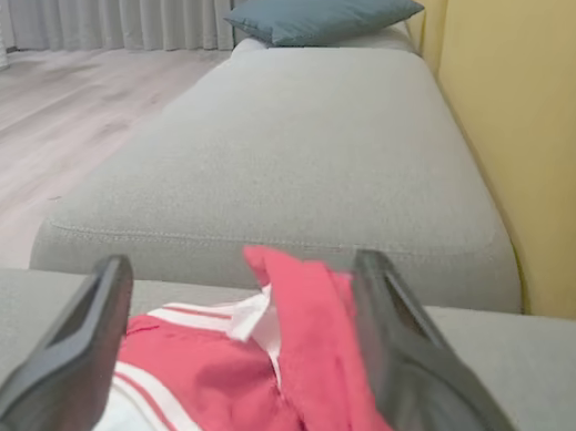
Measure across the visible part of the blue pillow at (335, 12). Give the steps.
Real size ≈ 51.2 cm
Endpoints: (241, 29), (409, 0)
Apparent size = sqrt((409 - 241)^2 + (29 - 0)^2) = 170 px
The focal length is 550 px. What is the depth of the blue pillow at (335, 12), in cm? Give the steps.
Distance = focal length * real size / apparent size = 550 * 51.2 / 170 = 165.6 cm
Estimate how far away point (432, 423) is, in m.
0.074
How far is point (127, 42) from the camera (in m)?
3.868
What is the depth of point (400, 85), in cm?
110.3
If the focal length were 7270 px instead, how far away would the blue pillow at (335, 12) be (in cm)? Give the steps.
Distance = focal length * real size / apparent size = 7270 * 51.2 / 170 = 2189.6 cm
